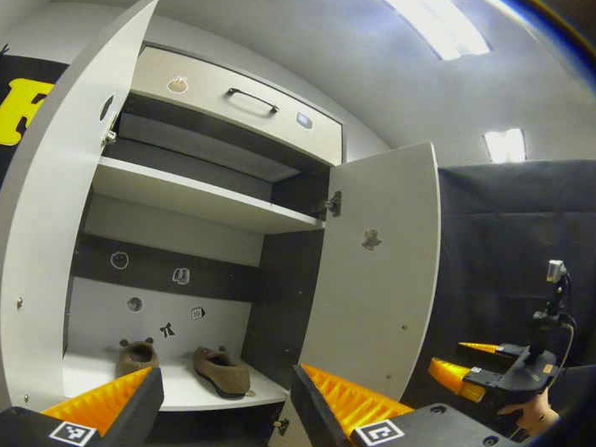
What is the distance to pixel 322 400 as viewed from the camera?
0.098 meters

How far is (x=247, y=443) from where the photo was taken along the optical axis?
0.456m

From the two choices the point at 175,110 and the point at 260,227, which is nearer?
the point at 175,110

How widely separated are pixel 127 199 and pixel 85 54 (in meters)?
0.522

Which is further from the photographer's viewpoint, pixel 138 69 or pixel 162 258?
pixel 162 258

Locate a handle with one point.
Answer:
(251, 100)

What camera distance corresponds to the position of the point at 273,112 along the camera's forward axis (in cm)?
56.1

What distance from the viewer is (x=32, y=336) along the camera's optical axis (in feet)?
0.405

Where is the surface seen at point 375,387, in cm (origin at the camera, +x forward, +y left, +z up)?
(35.7, -14.8, -29.1)

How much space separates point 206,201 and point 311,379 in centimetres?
47.4

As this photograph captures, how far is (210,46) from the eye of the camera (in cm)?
124.4

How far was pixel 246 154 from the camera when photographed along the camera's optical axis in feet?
2.180

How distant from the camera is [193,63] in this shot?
18.31 inches

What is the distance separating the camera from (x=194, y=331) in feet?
2.093

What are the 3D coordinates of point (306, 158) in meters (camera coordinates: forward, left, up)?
(0.639, -0.025, 0.176)

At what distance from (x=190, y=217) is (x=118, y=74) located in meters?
0.499

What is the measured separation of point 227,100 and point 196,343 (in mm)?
696

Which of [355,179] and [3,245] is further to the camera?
[355,179]
